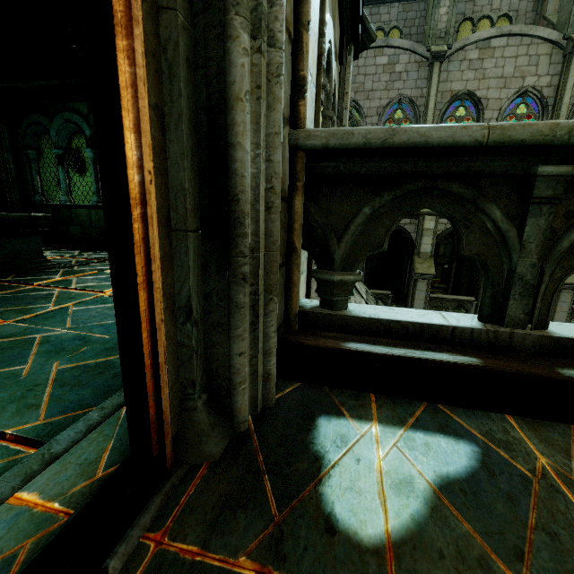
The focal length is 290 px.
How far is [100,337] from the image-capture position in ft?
7.81

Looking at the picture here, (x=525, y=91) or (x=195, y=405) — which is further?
(x=525, y=91)

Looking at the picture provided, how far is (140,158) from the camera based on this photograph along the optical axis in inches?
28.8

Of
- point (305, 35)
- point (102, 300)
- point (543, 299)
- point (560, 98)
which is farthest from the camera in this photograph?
point (560, 98)

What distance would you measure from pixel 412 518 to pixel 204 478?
0.66 meters

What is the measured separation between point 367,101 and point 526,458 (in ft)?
62.1

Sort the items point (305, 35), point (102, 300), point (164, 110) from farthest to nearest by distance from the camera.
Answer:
point (102, 300) → point (305, 35) → point (164, 110)

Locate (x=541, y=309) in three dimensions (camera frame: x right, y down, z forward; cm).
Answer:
(128, 12, 144)

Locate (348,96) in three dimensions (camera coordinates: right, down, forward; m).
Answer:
(1.11, -3.46, 5.20)

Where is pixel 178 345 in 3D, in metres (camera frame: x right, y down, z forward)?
(-0.38, 0.20, 1.00)

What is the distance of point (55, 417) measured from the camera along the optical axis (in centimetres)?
140

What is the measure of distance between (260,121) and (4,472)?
1.67 metres

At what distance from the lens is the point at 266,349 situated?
1264 millimetres

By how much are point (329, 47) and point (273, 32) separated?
10.4ft

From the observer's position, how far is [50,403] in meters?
1.50

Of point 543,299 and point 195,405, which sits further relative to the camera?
point 543,299

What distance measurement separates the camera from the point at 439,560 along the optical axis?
2.46ft

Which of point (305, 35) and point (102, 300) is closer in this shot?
point (305, 35)

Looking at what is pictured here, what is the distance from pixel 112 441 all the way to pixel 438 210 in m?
1.79

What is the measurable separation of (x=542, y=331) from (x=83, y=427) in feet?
7.10

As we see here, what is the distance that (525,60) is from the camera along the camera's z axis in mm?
14172

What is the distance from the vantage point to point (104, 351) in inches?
82.2

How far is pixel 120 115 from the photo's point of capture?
0.70 meters
